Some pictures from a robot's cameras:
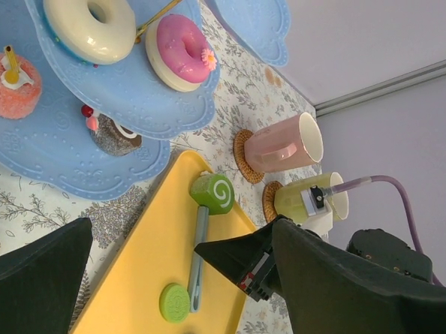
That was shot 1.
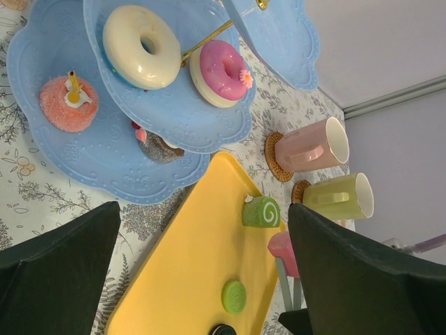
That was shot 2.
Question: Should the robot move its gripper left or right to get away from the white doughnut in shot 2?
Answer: Right.

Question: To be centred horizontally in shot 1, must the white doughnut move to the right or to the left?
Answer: Right.

